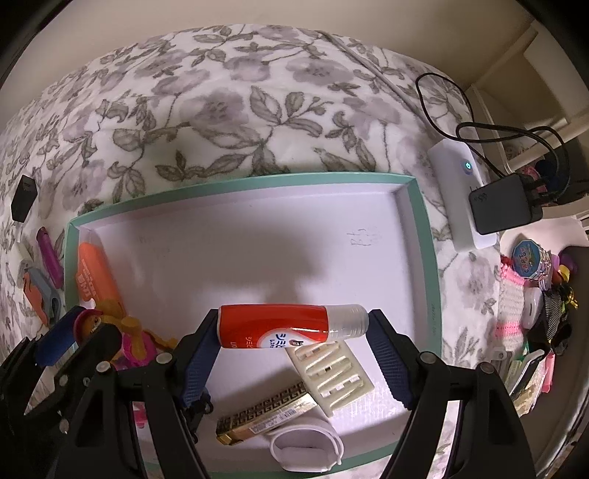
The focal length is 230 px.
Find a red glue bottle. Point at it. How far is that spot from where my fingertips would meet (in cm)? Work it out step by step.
Where the fingertips would meet: pixel (295, 315), depth ≈ 12.9 cm
Red glue bottle: pixel (244, 326), depth ≈ 9.6 cm
Ahead = object depth - fingertip depth = 9.6 - 12.9 = -3.3 cm
Right of the fingertips ≈ -2.3 cm
Down from the fingertips ≈ -0.4 cm
Total distance = √(ahead² + right² + down²) = √((-3.3)² + (-2.3)² + (-0.4)²) = 4.0 cm
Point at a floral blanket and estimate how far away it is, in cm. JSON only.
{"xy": [197, 105], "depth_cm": 16.9}
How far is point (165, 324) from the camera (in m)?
0.14
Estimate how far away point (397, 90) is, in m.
0.20
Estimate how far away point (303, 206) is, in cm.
16.7
